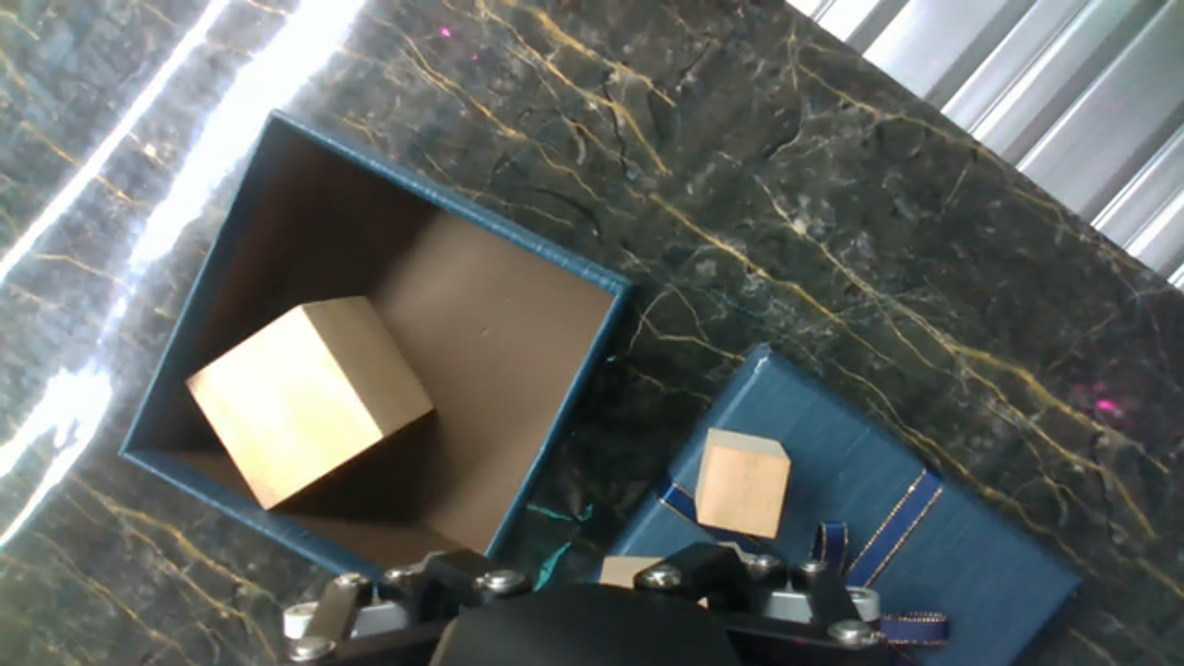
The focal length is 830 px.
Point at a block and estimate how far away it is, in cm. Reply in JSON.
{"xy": [309, 391], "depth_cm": 32.0}
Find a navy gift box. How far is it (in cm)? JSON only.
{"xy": [968, 570], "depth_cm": 32.7}
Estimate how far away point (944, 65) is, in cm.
34.6
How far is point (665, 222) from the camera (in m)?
0.36
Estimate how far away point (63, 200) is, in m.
0.39
